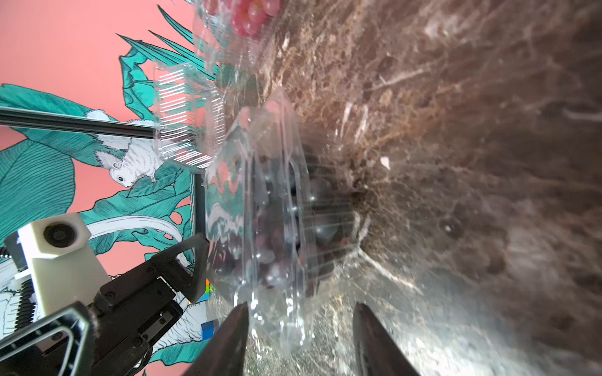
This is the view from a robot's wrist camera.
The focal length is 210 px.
the spot at (x=195, y=260) depth estimate: 21.6cm
the spot at (x=425, y=334)-the spot at (x=256, y=103) closer to camera: the spot at (x=425, y=334)
true distance the spot at (x=195, y=260) to the spot at (x=256, y=103): 20.8cm
which farther the spot at (x=73, y=71) vs the spot at (x=66, y=156): the spot at (x=66, y=156)
farther from lens, the spot at (x=163, y=101) or the spot at (x=134, y=31): the spot at (x=134, y=31)
line length the spot at (x=134, y=31) to the spot at (x=425, y=334): 61.9cm
